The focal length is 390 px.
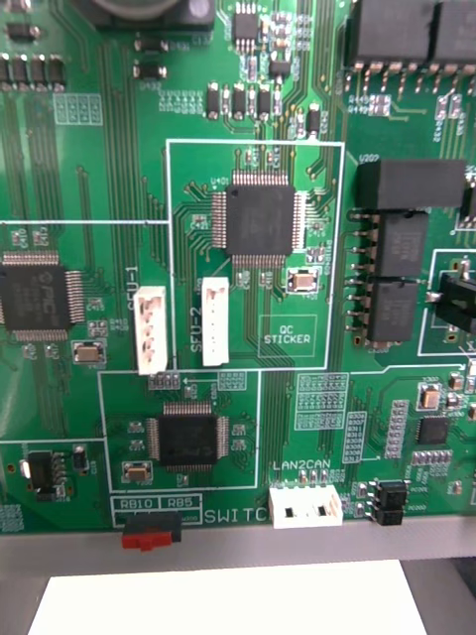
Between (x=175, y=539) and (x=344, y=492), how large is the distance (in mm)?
32

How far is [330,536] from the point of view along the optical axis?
0.076m

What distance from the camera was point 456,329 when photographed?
2.53 inches

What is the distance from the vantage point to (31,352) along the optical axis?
6.1 centimetres

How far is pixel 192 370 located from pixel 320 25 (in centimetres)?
5.2

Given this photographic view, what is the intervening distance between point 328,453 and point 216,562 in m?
0.032

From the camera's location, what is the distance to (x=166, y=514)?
0.234 ft

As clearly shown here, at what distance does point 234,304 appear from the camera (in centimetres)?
6.1

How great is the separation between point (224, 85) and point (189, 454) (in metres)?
0.058

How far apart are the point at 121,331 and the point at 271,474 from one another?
3.7 centimetres

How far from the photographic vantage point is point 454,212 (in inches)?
2.33

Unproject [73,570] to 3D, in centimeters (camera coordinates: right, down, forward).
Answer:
(-3.1, 4.9, 7.4)

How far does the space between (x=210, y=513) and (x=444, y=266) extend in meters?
0.060

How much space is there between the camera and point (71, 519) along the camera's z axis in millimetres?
71

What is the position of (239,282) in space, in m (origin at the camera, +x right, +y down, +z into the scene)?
(0.001, -0.006, 0.060)

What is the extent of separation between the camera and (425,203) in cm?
5.1

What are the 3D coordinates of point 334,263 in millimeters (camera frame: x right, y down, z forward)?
(16, -9, 60)

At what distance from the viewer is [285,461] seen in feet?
0.231

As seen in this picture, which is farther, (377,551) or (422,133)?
(377,551)
